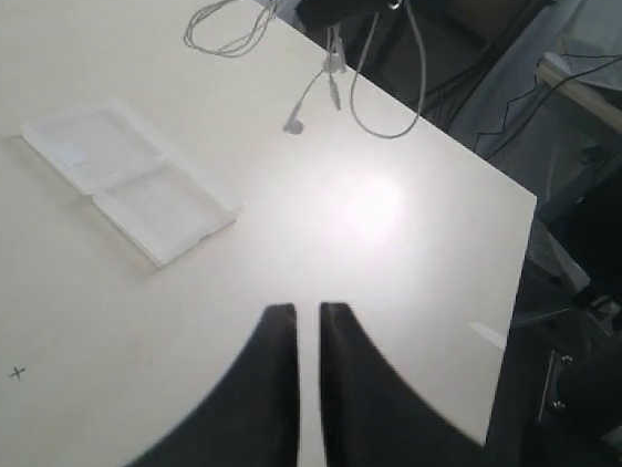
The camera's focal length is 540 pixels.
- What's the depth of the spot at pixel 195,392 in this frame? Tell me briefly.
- Close to 39.4cm.
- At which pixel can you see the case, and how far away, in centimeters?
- 132,177, 50.3cm
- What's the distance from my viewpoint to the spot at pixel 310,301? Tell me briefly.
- Approximately 50.1cm.
